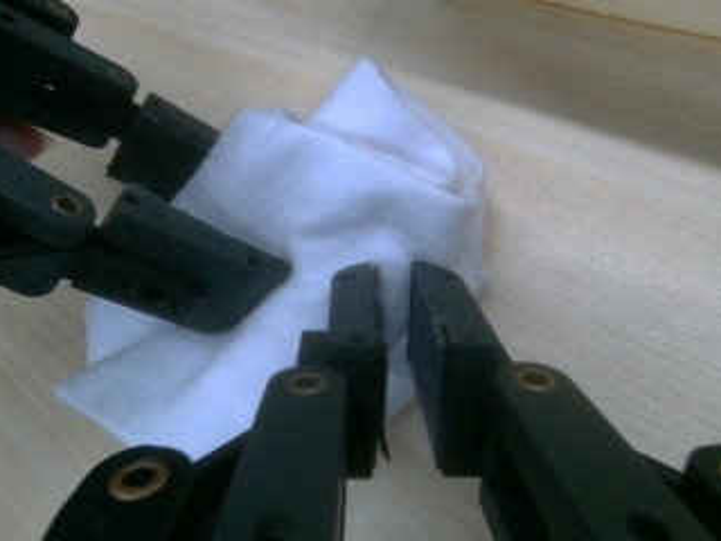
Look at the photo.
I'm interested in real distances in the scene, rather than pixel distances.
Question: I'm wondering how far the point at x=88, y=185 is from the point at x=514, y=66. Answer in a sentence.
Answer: I get 15.3 cm.

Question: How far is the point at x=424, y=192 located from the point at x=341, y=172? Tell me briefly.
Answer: Around 1.6 cm.

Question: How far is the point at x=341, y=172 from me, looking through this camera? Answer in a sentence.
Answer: It's about 9.2 cm away.

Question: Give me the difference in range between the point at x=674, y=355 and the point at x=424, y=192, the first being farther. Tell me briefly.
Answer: by 2.2 cm

